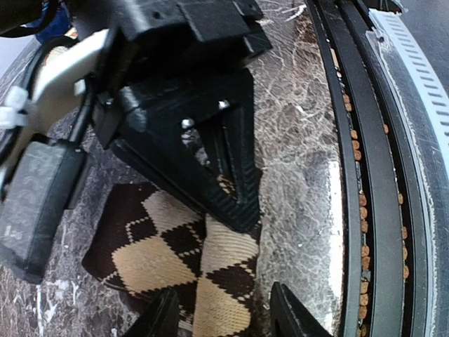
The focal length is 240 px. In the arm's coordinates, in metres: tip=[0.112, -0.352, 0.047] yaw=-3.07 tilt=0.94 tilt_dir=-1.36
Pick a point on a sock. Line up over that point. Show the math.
Sock: at (161, 253)
Spot straight below the gripper: (228, 294)
Offset right in the picture: about -0.036 m
Offset up in the picture: about 0.023 m
Picture right, in the arm's axes = (cos(yaw), sin(yaw)) = (cos(-3.07), sin(-3.07)) = (-0.997, -0.072)
Picture up, in the arm's axes = (-sin(yaw), cos(yaw)) = (0.072, -0.997)
Move = offset right * picture right + offset up * picture up = -0.036 * (-0.997, -0.072) + 0.023 * (0.072, -0.997) = (0.038, -0.020) m
Target = tip + move = (0.112, -0.352) + (0.038, -0.020) = (0.150, -0.372) m
Distance to move = sqrt(0.038^2 + (-0.020)^2) = 0.043 m
Lined up already (within 0.02 m)? 0.043 >= 0.02, so no
